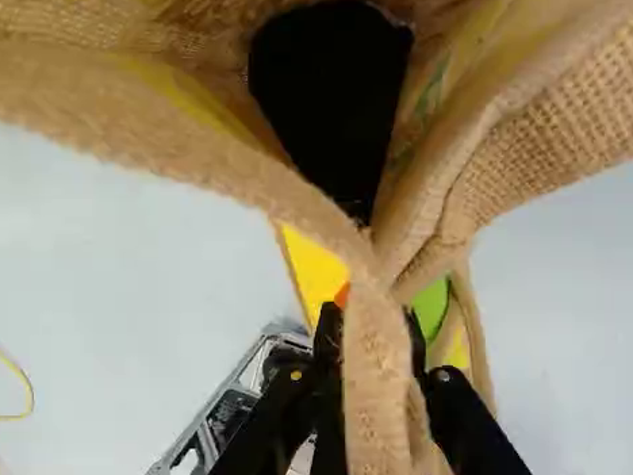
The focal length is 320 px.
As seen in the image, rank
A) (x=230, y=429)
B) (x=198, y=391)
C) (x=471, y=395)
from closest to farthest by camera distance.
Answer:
(x=471, y=395)
(x=230, y=429)
(x=198, y=391)

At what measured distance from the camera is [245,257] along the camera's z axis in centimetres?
99.6

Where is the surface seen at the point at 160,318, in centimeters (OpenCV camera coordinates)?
(-48.9, 26.0, 111.8)

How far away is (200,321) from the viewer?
1085 millimetres

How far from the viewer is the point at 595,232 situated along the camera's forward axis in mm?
737

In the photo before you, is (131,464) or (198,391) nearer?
(198,391)

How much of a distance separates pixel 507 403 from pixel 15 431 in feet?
6.042

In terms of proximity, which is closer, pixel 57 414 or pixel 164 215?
pixel 164 215

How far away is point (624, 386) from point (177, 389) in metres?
1.411

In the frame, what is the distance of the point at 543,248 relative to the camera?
780 millimetres

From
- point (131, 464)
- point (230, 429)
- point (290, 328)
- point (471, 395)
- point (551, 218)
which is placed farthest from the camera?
point (131, 464)

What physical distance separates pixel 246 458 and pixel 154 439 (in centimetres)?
144.0

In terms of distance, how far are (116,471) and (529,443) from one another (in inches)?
59.00

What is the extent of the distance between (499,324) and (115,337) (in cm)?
122.3

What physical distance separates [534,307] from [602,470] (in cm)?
62.9

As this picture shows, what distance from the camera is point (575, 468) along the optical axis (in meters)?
0.899

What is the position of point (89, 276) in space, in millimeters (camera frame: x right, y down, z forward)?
(-705, 125, 1139)

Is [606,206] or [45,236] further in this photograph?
[45,236]

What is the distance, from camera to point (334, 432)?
10.4cm

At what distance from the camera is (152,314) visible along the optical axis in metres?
1.121

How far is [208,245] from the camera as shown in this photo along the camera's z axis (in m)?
1.014

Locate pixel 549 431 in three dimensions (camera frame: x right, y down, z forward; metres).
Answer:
(0.720, 0.604, 0.890)

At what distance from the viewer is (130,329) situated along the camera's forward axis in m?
1.155
